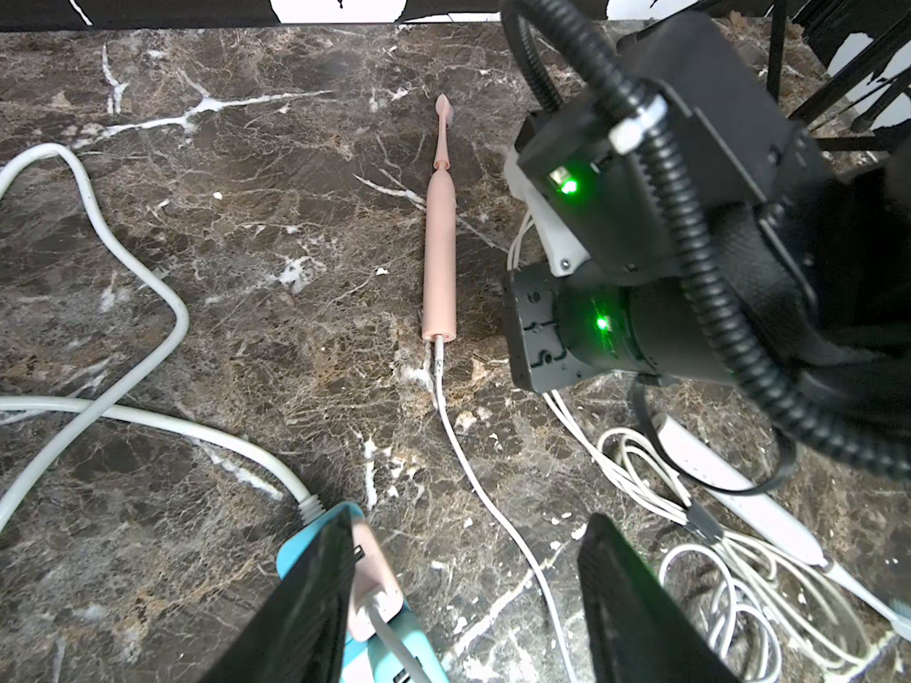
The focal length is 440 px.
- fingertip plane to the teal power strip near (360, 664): 50 mm
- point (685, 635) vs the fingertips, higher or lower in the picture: Lower
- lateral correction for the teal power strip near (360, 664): Left
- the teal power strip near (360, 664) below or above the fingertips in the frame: Below
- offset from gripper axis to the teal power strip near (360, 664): Left: 48 mm, down: 163 mm
